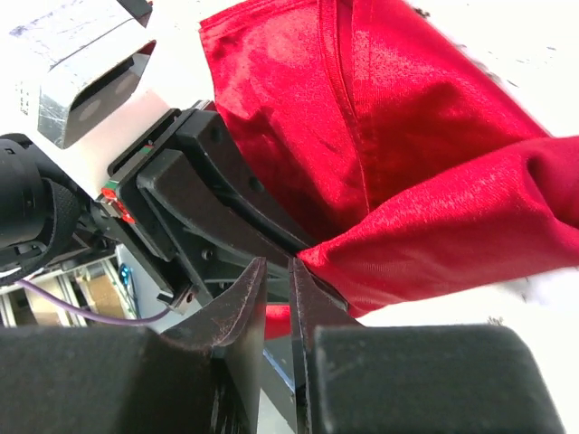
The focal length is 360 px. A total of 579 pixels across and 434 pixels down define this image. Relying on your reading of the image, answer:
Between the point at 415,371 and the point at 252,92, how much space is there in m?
0.217

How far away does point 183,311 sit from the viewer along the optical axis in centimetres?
20.7

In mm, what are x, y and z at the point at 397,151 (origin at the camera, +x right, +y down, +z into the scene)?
(45, -29, 152)

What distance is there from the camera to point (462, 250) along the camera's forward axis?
0.411 feet

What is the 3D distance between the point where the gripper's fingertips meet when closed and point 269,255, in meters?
0.028

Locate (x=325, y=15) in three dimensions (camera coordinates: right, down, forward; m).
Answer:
(0.015, -0.094, 0.163)

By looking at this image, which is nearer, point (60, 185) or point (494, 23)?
point (494, 23)

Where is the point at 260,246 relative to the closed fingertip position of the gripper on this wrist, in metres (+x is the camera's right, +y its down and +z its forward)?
(-0.010, -0.006, 0.026)

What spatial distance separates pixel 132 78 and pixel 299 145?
96 mm

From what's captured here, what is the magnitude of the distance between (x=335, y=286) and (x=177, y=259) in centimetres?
8.6

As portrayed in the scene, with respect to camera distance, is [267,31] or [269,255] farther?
[267,31]

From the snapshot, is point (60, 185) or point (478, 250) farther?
point (60, 185)

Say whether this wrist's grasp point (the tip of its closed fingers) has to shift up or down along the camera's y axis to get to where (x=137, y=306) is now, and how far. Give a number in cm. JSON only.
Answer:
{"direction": "down", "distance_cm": 19.4}

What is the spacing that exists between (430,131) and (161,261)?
0.480ft

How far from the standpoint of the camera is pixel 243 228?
174 millimetres

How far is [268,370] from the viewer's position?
0.351 metres

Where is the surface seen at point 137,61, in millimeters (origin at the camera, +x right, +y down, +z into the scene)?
(-56, -58, 129)

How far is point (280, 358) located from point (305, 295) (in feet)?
0.823

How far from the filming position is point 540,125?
115 millimetres

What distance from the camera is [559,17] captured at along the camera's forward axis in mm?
103

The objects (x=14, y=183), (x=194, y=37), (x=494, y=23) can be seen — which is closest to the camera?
(x=494, y=23)

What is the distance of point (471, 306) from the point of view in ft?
0.510

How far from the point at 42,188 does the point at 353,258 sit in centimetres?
16.2

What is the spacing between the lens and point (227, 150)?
17.3 centimetres

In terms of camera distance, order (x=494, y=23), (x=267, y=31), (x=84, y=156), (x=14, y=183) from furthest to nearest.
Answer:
1. (x=267, y=31)
2. (x=14, y=183)
3. (x=84, y=156)
4. (x=494, y=23)

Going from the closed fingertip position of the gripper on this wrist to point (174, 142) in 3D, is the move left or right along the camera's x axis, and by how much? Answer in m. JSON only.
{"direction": "left", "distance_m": 0.047}

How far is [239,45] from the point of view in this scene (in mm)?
221
